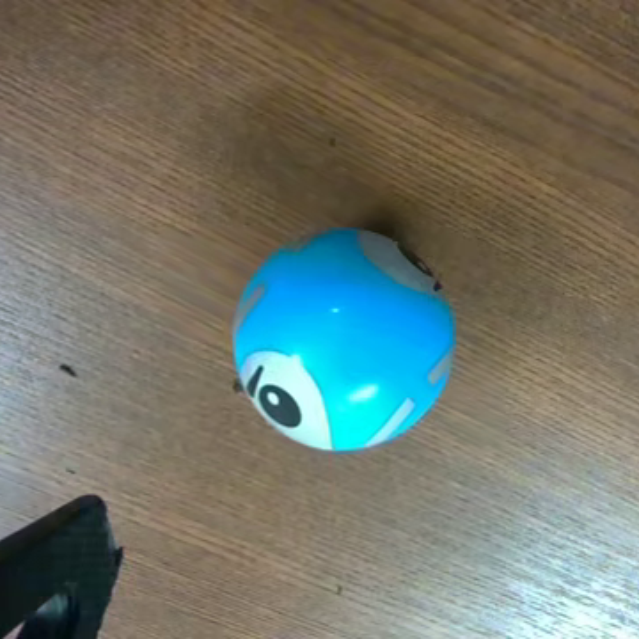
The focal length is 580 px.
1. If the gripper moves 10 centimetres in the direction it points, is it still short of the blue ball, or not? Yes or no?
no
2. Please say if the blue ball is on the left or right of the tool.
The blue ball? left.
